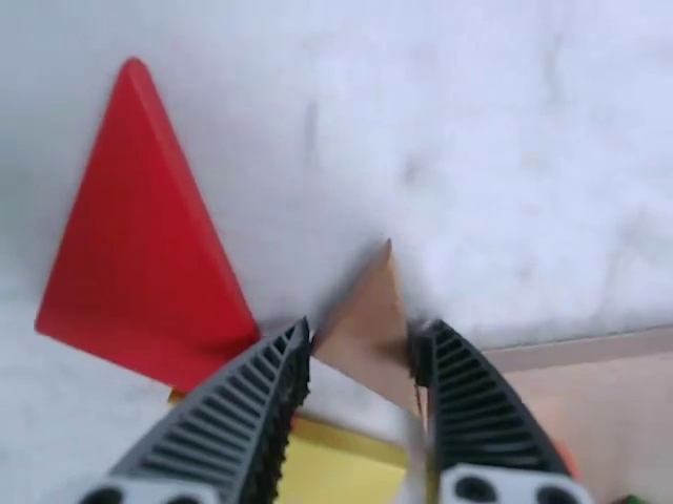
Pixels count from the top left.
pixel column 147, row 330 or pixel column 517, row 86 farther away ... Pixel column 147, row 330.
pixel column 469, row 463 compared to pixel column 240, row 253, nearer ... Pixel column 469, row 463.
lens-to-pixel column 498, row 210 distance ... 0.110 m.
pixel column 272, row 363 depth ... 0.109 m.
lens-to-pixel column 66, row 323 distance ... 0.119 m.
